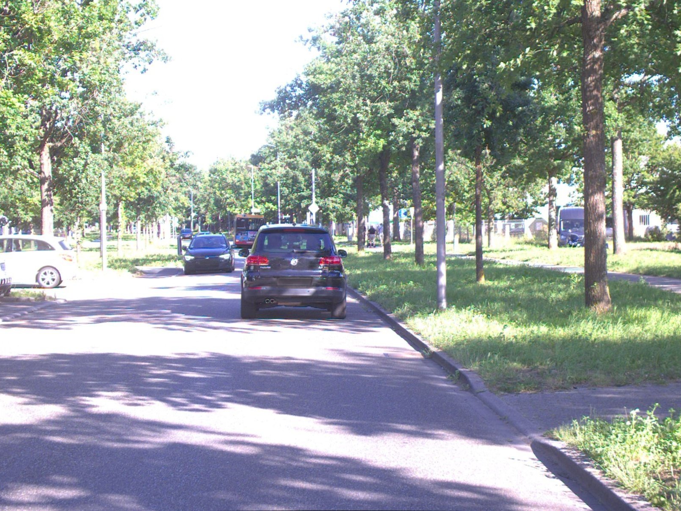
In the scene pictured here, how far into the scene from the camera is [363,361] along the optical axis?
54.6 feet

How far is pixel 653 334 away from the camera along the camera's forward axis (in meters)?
16.3

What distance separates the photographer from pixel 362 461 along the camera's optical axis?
377 inches

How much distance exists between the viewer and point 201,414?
11953 mm

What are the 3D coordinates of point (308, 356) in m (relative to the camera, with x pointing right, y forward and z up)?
(-0.38, 17.36, -1.19)

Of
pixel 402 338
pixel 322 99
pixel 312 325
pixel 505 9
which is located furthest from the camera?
pixel 322 99

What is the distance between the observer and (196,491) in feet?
28.0

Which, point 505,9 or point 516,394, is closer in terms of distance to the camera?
point 516,394

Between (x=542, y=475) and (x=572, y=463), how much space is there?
1.09ft

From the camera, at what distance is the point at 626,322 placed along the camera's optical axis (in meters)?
18.6

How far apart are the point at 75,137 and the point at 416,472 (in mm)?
42379

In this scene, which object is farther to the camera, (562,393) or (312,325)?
(312,325)

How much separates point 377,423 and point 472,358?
15.1 ft

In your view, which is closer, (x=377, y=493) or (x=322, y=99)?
(x=377, y=493)

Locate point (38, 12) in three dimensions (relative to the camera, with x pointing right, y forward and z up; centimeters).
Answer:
(-684, 3299, 547)

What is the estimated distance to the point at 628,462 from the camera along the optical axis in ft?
27.8

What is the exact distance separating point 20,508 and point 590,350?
8.49m

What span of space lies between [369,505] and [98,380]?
6.93m

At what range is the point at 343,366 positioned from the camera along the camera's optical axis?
52.9 ft

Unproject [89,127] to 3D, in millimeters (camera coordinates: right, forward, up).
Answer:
(-8795, 50941, 4434)

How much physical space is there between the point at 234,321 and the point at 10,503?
15115 millimetres

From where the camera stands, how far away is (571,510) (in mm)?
8089

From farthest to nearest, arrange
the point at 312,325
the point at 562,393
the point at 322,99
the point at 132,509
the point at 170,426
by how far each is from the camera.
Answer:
1. the point at 322,99
2. the point at 312,325
3. the point at 562,393
4. the point at 170,426
5. the point at 132,509
